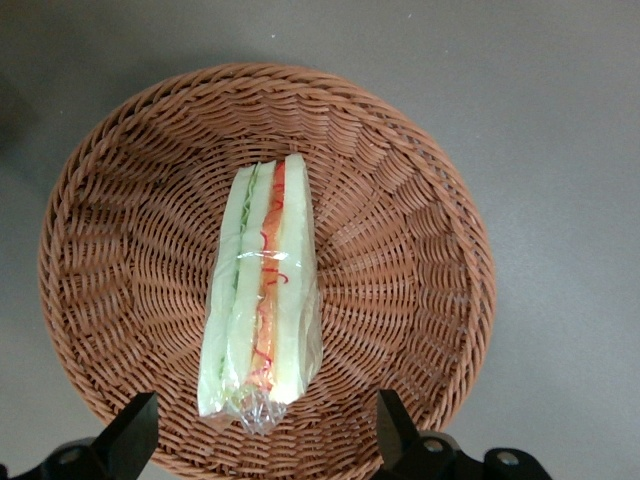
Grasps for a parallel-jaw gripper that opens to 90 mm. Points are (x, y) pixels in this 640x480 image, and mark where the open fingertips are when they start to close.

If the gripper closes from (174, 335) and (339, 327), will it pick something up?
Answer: Yes

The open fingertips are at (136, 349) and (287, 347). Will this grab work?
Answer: No

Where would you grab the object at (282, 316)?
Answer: [[186, 327], [326, 334]]

